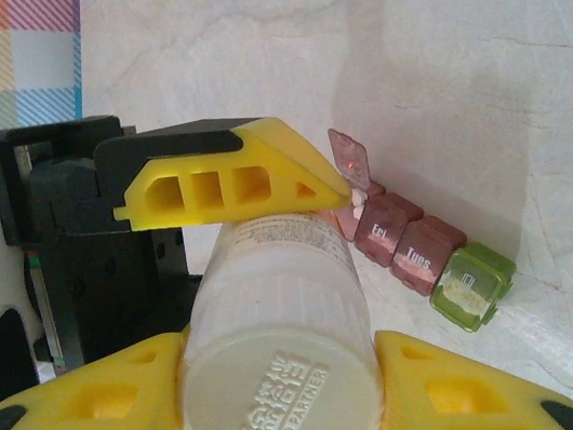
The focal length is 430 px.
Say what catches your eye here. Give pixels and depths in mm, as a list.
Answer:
- worktop (445, 68): 231 mm
- lid (350, 158): 248 mm

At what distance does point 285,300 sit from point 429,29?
206mm

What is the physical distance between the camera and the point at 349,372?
0.080 m

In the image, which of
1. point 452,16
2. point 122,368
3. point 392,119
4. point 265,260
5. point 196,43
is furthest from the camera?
point 196,43

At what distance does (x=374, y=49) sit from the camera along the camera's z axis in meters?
0.258

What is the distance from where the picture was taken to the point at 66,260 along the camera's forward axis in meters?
0.122

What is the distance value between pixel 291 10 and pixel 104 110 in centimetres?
37.3

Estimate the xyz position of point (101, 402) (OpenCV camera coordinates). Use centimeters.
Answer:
(-3.1, 3.2, 7.1)

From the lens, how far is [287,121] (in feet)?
1.065

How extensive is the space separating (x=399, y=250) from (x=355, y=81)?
111 mm

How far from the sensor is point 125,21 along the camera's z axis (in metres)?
0.471

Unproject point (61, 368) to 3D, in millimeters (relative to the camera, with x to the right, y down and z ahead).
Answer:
(-72, 49, 133)

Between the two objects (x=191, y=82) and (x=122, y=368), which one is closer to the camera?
(x=122, y=368)

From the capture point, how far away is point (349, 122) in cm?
28.4

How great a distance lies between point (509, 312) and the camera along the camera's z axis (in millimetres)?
238

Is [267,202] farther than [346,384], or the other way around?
[267,202]

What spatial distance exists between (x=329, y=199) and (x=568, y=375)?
0.188 meters

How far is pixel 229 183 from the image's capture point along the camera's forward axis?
0.376 ft
